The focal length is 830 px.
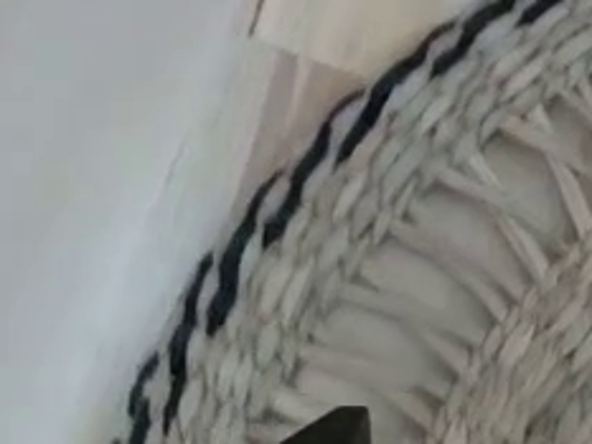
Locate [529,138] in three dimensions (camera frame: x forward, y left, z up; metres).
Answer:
(0.186, -0.054, 0.020)

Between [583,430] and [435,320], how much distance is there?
0.137 feet

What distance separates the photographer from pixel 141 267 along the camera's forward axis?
19.3cm

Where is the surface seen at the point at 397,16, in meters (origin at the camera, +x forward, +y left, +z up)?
(0.201, -0.025, 0.049)

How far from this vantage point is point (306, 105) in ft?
0.648

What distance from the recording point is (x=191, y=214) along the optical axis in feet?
0.638

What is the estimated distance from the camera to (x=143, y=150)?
19.8 cm

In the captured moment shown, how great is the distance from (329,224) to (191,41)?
5.3 centimetres

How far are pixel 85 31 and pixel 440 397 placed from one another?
0.374ft

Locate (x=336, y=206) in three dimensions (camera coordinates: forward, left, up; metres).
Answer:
(0.188, -0.010, 0.003)

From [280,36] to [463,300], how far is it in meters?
0.074

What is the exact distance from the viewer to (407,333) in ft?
0.600

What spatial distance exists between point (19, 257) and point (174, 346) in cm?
3.9

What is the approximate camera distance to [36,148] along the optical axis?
199 millimetres

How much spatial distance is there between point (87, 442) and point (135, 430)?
0.038 feet

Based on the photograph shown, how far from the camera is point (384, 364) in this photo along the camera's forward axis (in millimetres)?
182

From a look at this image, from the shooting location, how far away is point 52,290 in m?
0.193

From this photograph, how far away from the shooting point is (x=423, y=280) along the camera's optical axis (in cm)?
18.5
